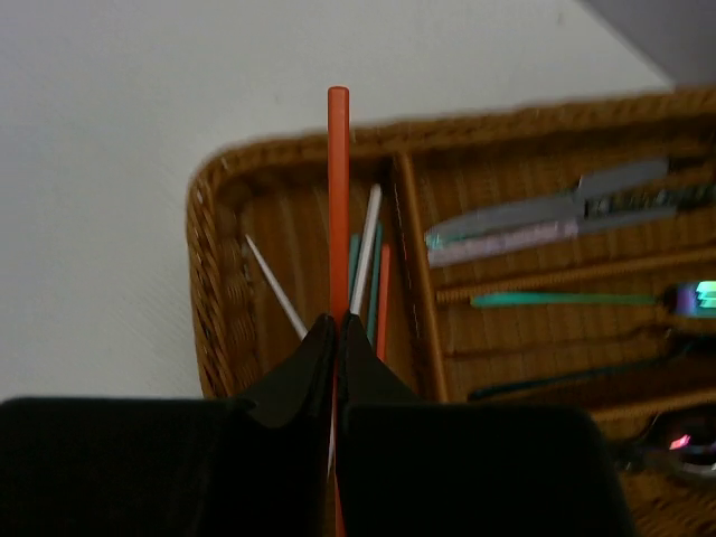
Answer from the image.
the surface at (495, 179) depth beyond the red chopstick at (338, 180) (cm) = 18
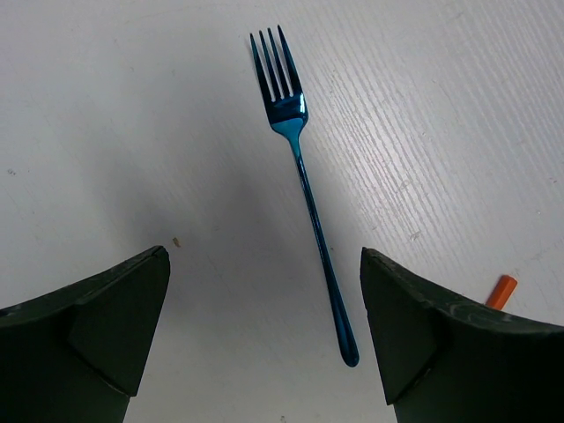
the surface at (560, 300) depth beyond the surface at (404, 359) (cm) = 12
